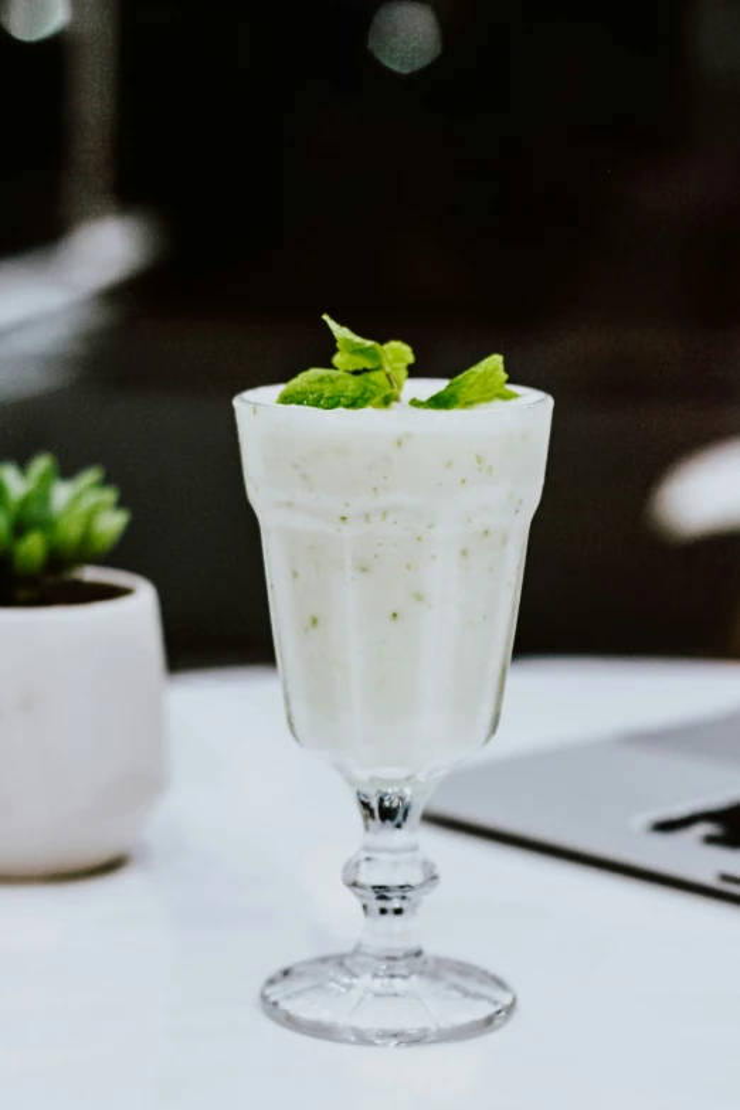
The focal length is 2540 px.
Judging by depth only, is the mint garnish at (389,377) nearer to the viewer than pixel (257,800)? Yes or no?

Yes

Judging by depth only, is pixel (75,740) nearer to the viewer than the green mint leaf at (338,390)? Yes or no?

No

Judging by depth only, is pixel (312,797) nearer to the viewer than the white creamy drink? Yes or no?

No

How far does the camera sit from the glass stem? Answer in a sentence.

Seen from the camera, the glass stem lies at a depth of 66.1 cm.

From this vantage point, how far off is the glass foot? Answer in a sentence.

Relative to the camera, the glass foot sits at a depth of 65.3 cm.

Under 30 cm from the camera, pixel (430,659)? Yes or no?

No

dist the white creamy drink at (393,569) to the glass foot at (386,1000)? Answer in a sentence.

The distance separating the white creamy drink at (393,569) and the glass foot at (386,1000) is roughly 11.2 cm.

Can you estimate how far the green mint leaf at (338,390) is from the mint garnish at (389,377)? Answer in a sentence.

The mint garnish at (389,377) and the green mint leaf at (338,390) are 1.8 cm apart.

